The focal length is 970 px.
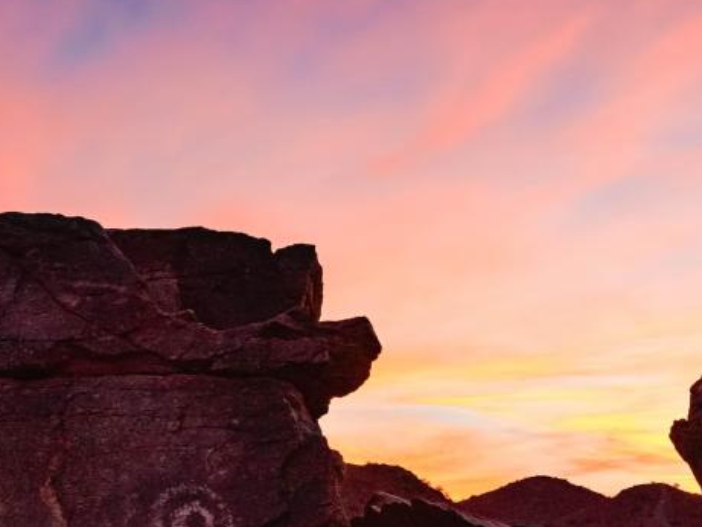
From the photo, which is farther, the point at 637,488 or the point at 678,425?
the point at 637,488

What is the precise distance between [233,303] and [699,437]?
5.40 m

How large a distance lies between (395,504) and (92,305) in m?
4.36

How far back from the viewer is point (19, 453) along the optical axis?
802 cm

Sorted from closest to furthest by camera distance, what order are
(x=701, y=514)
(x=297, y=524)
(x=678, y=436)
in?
(x=297, y=524) → (x=678, y=436) → (x=701, y=514)

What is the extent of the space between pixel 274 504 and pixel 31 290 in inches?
114

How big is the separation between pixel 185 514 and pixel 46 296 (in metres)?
2.33

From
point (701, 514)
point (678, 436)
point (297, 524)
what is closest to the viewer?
point (297, 524)

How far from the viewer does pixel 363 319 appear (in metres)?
9.71

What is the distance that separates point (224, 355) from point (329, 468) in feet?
4.41

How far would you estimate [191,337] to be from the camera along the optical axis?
8.50 meters

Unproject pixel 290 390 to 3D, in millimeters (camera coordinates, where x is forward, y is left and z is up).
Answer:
(8592, 542, -1143)

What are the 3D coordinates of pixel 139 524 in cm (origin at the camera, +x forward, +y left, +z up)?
(773, 171, -212)

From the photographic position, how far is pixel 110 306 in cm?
854

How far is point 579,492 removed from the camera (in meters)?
21.7

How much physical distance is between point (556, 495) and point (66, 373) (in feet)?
51.5

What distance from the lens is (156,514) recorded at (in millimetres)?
7771

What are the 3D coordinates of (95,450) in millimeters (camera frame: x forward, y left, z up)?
(8018, 2130, -1562)

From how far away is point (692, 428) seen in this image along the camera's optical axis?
426 inches

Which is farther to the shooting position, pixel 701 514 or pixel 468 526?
pixel 701 514

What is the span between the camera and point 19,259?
8.66 metres

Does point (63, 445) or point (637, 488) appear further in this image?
point (637, 488)

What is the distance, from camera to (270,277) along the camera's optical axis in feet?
32.3
